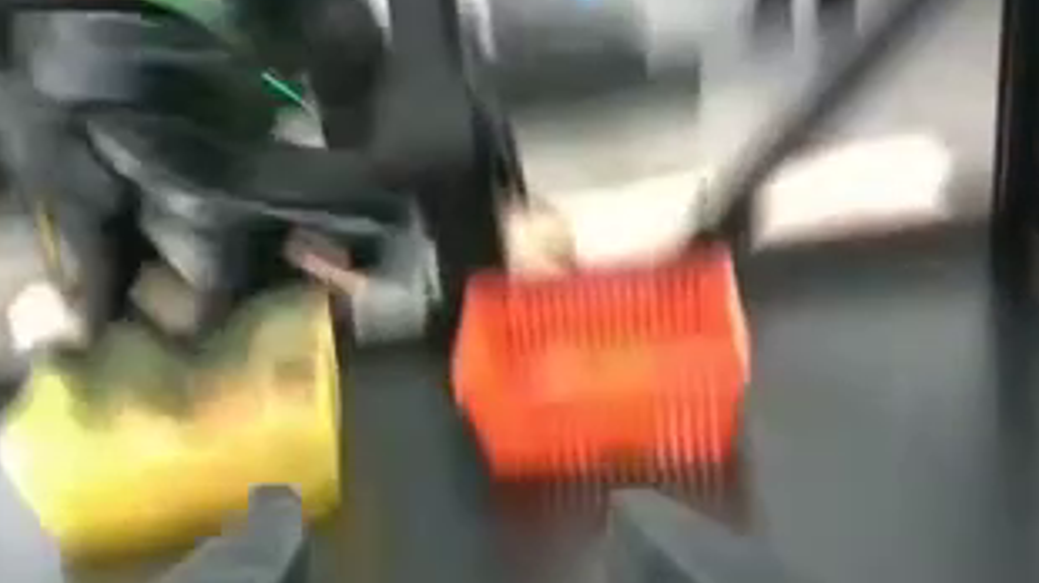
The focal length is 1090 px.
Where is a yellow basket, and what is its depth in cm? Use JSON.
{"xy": [142, 437], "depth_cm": 59.6}
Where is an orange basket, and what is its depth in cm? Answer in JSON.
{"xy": [561, 400], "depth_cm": 57.2}
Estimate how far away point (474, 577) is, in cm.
52.9
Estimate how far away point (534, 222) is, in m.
0.758
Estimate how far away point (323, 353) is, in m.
0.651
